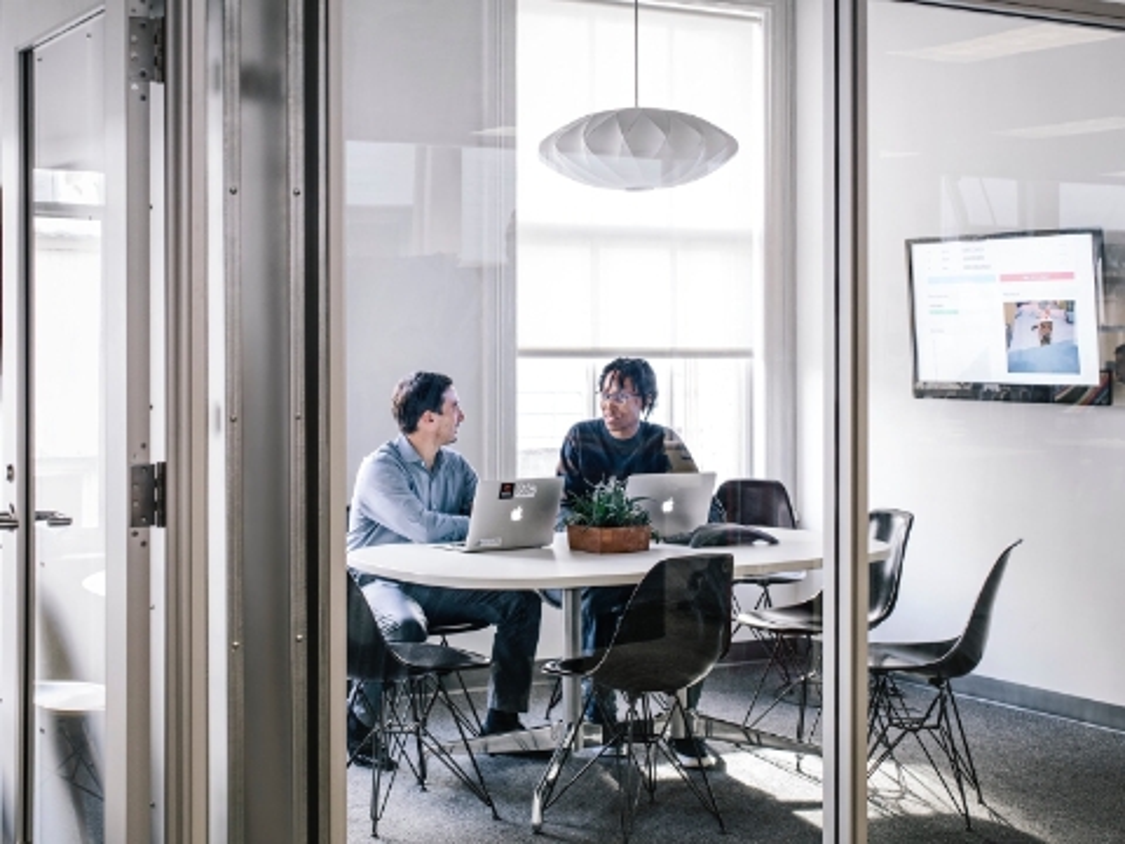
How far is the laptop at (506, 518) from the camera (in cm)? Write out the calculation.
Endpoints: (470, 514), (558, 514)
Real size ≈ 19.1 cm
Size in the image = 558 - 470 = 88 px
Focal length ≈ 1390 px
Depth = focal length * real size / size in the image = 1390 * 19.1 / 88 = 301.7 cm
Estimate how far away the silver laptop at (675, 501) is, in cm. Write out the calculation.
Endpoints: (626, 494), (713, 494)
Real size ≈ 20.3 cm
Size in the image = 713 - 626 = 87 px
Depth = focal length * real size / size in the image = 1390 * 20.3 / 87 = 324.3 cm
